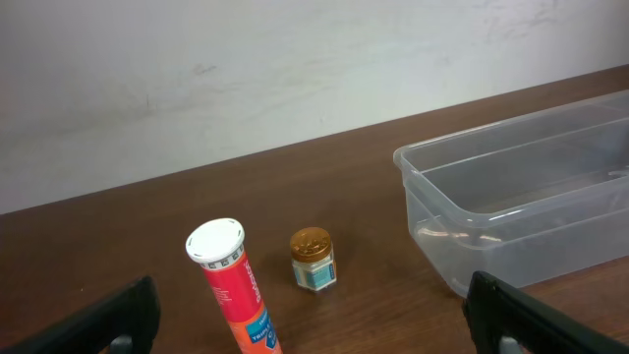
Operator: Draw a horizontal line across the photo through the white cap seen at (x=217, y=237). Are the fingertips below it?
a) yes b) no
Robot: a
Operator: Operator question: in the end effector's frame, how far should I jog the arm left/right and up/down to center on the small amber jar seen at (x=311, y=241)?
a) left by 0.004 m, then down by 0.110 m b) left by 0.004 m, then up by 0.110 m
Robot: a
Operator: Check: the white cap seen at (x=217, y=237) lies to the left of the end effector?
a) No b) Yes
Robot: b
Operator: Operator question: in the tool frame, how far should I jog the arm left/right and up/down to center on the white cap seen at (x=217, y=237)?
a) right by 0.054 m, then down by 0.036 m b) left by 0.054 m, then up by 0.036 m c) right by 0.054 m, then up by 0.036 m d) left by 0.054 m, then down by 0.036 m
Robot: d
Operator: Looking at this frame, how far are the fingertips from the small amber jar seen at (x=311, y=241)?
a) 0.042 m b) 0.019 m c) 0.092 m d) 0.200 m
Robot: d
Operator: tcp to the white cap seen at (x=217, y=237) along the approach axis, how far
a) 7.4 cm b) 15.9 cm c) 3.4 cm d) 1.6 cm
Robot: a
